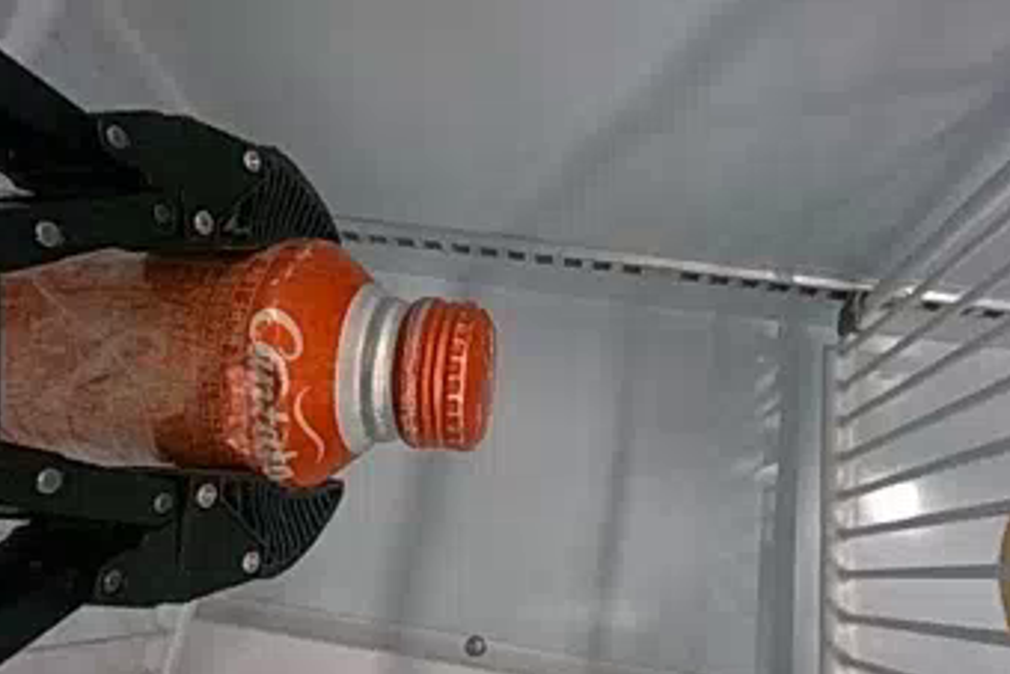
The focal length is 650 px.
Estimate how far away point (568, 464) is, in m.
0.318
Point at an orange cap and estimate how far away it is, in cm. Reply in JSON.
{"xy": [450, 372], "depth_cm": 15.6}
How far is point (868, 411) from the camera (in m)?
0.272
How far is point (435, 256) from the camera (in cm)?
33.1
